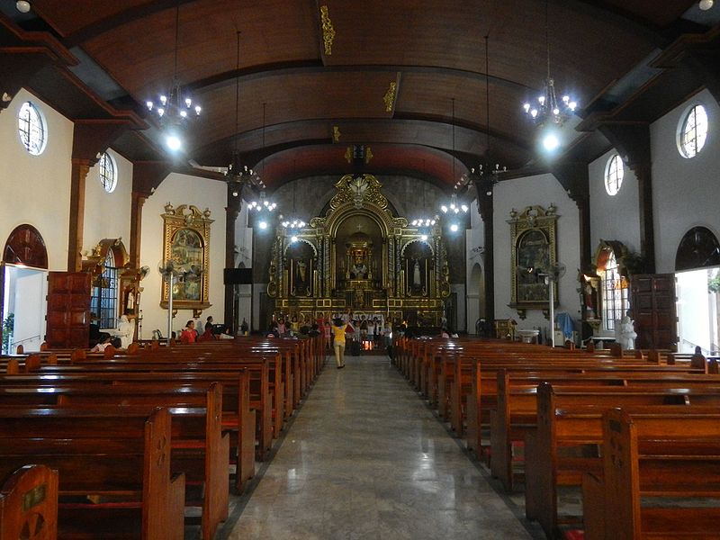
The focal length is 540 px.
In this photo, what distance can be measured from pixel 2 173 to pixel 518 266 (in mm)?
14951

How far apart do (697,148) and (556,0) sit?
425cm

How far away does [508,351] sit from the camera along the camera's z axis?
28.7 feet

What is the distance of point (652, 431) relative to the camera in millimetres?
2639

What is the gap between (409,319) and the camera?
24.3 m

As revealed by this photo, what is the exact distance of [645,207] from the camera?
12.5 meters

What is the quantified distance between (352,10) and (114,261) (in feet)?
30.1

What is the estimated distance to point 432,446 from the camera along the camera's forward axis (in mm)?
5750

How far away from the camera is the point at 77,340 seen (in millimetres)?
11305

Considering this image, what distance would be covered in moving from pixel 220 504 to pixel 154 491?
4.27ft

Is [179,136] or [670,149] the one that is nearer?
[179,136]

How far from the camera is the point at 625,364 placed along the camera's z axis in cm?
621

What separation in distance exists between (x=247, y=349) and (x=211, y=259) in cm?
1024

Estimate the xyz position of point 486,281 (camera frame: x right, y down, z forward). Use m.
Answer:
(4.49, 0.40, 19.23)

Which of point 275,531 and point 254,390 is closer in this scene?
point 275,531

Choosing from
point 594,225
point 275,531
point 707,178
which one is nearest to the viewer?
point 275,531

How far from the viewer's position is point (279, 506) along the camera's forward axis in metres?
3.97

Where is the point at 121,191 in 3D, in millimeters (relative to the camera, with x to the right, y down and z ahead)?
(-6690, -2205, 15164)

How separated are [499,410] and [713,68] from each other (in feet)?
25.7

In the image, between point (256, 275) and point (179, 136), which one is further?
point (256, 275)

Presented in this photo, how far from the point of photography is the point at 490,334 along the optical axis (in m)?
18.3

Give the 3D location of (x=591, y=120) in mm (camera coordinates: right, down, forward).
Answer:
(5345, -3456, 12492)

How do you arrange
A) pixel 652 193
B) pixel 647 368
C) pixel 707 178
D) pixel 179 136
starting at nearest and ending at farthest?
pixel 647 368, pixel 179 136, pixel 707 178, pixel 652 193
